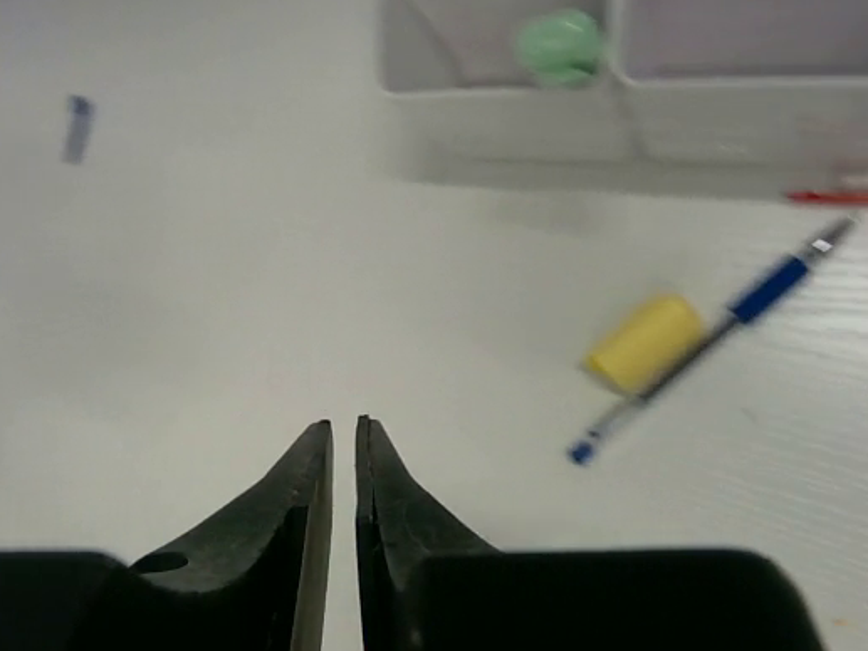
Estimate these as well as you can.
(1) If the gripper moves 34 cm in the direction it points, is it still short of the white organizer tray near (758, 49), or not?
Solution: nope
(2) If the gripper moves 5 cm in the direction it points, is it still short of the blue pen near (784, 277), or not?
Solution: yep
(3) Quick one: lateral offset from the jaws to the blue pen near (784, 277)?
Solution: 16.1 cm right
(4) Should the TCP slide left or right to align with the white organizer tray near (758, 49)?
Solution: right
